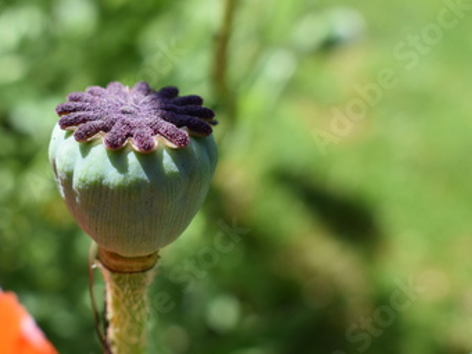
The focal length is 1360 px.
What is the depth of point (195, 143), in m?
0.209
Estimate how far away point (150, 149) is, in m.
0.202
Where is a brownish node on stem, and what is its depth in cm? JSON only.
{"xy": [127, 261], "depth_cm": 20.9}
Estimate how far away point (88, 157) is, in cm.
20.4
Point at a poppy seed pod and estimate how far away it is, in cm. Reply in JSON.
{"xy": [133, 164], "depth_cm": 20.3}
